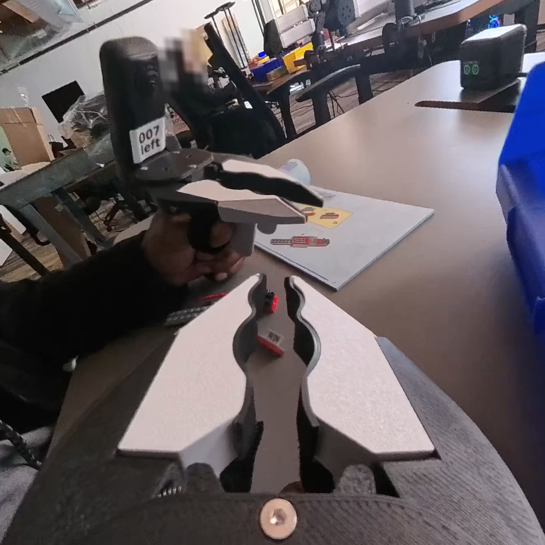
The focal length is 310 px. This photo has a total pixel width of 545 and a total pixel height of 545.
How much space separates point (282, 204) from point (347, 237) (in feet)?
0.36

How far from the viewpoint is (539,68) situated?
0.19 meters

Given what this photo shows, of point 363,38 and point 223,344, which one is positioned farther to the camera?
point 363,38

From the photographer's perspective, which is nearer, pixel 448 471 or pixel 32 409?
pixel 448 471

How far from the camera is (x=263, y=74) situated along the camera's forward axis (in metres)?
2.63

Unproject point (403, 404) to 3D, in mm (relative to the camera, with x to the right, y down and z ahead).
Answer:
(32, 32, 71)

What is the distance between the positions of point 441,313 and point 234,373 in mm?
174

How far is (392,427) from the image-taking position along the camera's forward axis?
0.215 ft

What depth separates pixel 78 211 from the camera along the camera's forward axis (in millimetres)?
2329

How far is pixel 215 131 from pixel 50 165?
146.0 centimetres

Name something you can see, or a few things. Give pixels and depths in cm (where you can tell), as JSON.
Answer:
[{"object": "booklet", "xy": [369, 233], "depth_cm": 30.5}, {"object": "white label", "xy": [271, 338], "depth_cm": 24.2}, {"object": "long dark plate", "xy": [186, 313]}]

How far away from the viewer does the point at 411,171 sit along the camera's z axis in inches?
14.61

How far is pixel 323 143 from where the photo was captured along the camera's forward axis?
576 millimetres

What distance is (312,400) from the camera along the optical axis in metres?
0.07

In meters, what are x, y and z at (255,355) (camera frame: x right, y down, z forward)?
(-0.013, 0.067, 0.238)

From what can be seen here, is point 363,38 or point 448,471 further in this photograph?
point 363,38

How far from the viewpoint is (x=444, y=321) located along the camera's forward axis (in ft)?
0.65

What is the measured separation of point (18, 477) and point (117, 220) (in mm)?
3906
